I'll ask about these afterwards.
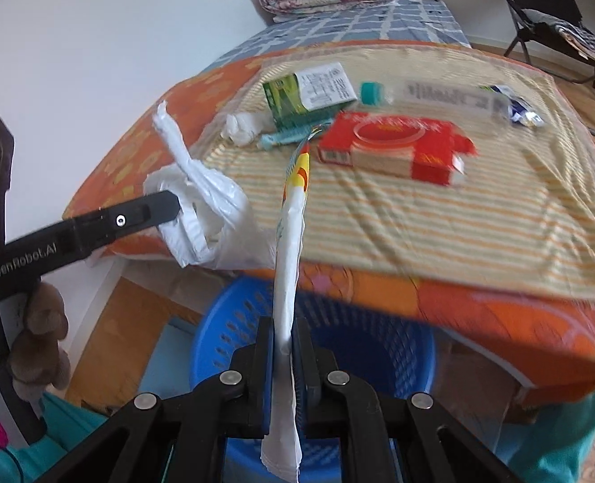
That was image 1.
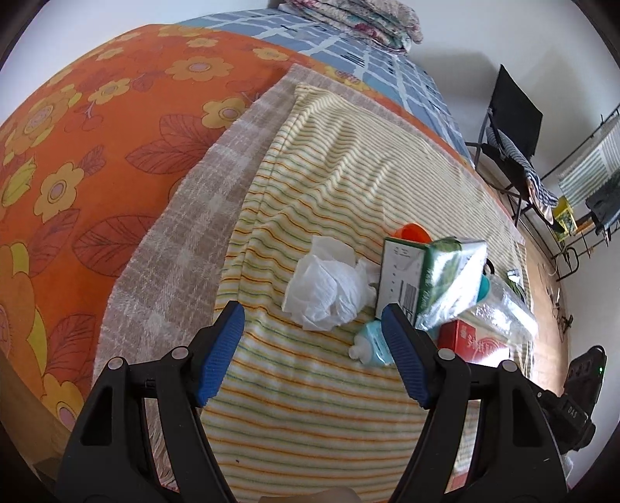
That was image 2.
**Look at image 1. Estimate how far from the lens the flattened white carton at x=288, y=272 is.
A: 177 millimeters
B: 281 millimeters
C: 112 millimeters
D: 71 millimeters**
C: 112 millimeters

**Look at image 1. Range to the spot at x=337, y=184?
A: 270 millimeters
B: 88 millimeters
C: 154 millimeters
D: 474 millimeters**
A: 270 millimeters

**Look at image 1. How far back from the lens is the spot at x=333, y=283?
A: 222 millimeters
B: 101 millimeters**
A: 222 millimeters

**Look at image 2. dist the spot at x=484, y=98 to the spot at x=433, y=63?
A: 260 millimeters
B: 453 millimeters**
B: 453 millimeters

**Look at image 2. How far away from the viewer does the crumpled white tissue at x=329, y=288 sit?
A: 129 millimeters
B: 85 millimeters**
A: 129 millimeters

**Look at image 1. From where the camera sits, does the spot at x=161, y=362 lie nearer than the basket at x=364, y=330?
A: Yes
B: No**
B: No

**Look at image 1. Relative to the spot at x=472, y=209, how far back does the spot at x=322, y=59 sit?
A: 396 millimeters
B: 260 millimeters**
B: 260 millimeters

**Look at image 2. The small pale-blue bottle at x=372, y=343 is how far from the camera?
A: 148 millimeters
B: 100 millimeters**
A: 148 millimeters

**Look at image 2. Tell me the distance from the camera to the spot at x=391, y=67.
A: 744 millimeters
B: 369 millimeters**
A: 744 millimeters

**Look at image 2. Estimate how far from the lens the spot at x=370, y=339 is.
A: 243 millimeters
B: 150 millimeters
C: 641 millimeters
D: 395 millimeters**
B: 150 millimeters

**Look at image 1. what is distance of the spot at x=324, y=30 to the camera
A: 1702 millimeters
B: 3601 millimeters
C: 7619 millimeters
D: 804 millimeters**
D: 804 millimeters

